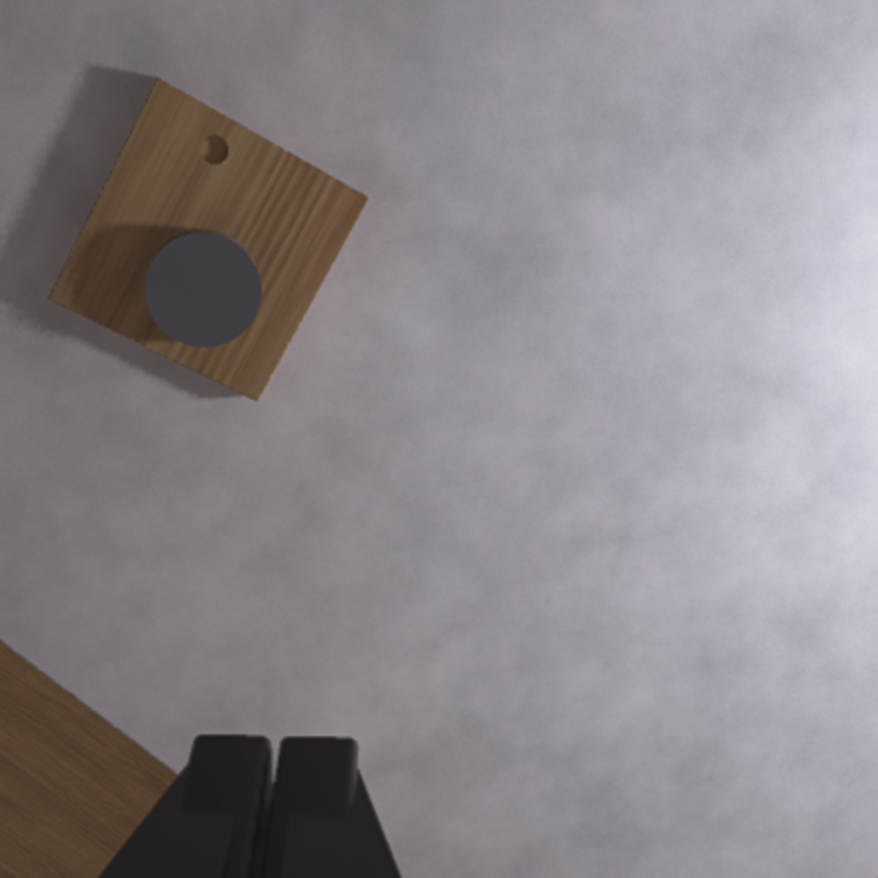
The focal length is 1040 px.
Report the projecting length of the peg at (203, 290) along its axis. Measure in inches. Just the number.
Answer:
0.5
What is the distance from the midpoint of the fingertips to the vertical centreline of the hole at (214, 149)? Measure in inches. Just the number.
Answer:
1.9
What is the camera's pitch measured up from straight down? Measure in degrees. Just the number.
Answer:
22
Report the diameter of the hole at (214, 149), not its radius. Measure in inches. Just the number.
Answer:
0.5
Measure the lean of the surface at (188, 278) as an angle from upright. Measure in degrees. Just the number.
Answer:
90
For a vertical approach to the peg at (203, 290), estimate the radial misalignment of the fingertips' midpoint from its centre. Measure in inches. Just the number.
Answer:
0.3
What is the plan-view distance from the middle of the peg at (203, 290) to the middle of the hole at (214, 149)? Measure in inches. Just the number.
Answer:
2.2
